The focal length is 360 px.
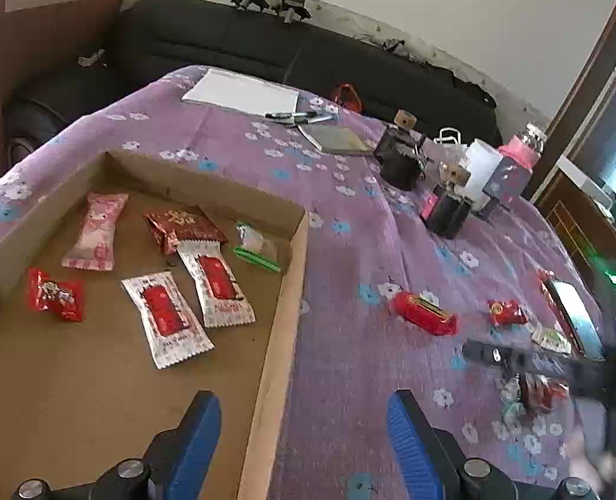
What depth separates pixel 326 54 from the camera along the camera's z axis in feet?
4.695

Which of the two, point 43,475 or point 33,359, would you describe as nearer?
point 43,475

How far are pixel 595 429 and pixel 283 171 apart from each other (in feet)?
1.400

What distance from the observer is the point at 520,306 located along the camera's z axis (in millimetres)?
388

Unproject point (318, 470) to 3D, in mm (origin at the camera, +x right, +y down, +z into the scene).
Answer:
(7, 133, 190)

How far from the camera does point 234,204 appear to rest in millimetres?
329

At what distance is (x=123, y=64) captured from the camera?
52.71 inches

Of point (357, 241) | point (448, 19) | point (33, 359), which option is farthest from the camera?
point (448, 19)

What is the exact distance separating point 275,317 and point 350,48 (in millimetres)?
1524

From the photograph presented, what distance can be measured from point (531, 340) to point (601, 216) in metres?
1.090

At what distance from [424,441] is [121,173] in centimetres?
33.9

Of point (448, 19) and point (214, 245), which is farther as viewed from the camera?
point (448, 19)

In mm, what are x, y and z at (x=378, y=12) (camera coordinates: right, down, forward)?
(338, -1174, 1466)

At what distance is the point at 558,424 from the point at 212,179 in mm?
435

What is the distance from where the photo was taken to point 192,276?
25.6 cm

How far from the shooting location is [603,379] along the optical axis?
0.170 m

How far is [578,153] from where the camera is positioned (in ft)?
4.189

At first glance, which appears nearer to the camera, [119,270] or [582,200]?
[119,270]

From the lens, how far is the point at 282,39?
1395 millimetres

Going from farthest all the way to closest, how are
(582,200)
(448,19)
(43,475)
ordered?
(448,19)
(582,200)
(43,475)

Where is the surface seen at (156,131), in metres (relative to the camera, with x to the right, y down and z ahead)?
(-0.193, -0.160, 0.424)

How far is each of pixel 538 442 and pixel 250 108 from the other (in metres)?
0.619

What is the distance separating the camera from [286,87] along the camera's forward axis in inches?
28.56
